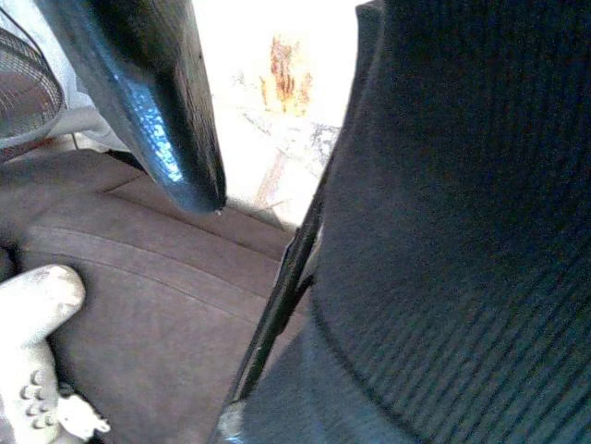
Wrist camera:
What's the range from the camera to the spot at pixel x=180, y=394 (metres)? 0.534
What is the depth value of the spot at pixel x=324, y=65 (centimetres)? 70.6
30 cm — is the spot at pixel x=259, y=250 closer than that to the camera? no
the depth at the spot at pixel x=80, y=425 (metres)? 0.644
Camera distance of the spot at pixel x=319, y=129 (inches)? 30.1
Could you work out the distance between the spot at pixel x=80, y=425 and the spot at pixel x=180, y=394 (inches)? 10.3
